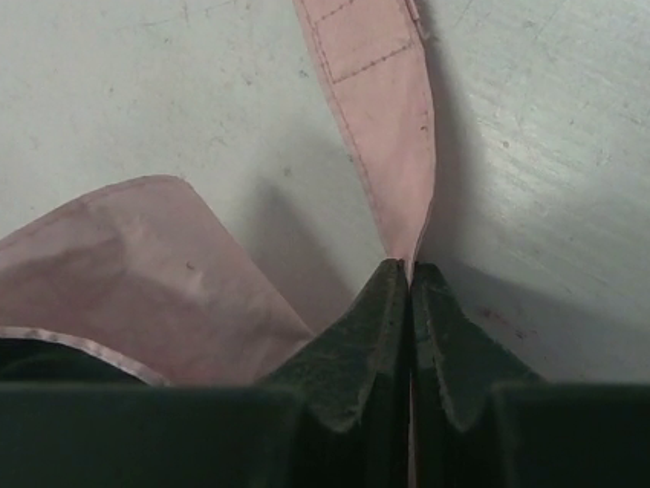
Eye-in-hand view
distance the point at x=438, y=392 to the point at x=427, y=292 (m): 0.042
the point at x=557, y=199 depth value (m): 0.126
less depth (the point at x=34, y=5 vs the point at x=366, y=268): point at x=366, y=268
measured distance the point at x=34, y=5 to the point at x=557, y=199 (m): 0.177
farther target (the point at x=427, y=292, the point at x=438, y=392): point at x=427, y=292
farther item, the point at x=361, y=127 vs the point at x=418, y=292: point at x=361, y=127
